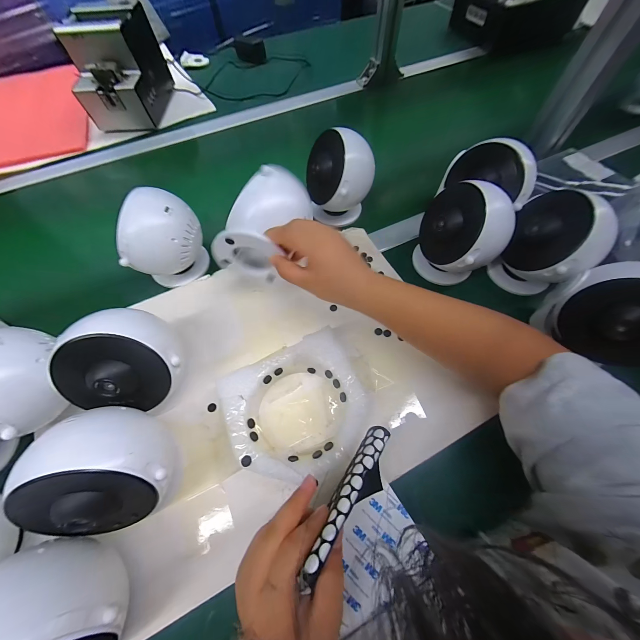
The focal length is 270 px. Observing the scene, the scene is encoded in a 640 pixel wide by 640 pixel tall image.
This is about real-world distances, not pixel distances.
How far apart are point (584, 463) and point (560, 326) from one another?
0.612ft

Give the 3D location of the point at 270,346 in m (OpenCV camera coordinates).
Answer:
(-0.069, 0.037, 0.379)

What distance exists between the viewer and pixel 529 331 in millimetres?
269

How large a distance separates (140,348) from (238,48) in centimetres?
88.1

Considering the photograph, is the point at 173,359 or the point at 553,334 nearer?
the point at 173,359

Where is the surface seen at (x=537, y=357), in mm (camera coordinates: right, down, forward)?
(200, 35, 251)

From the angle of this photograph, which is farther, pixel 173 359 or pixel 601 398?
pixel 173 359

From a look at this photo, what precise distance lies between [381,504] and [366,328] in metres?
0.196

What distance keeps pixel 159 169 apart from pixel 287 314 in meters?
0.657

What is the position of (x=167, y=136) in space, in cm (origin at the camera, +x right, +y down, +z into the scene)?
(-33.2, -40.0, 59.4)

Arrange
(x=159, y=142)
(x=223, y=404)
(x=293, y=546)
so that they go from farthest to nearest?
(x=159, y=142) → (x=223, y=404) → (x=293, y=546)

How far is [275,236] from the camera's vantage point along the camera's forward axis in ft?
0.904

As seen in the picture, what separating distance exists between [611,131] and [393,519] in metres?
0.902

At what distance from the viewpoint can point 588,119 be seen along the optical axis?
628 millimetres

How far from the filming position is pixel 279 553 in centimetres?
17.9

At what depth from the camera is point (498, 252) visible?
0.334m

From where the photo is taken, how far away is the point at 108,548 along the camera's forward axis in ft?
0.756

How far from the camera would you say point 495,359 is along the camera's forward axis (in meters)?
0.280

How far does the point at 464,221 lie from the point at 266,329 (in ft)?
0.931

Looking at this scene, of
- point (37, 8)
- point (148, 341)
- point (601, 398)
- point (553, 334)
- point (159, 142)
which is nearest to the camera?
point (601, 398)

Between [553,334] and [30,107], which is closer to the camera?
[553,334]

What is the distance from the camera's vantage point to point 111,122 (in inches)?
23.31

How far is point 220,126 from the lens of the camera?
61.7cm
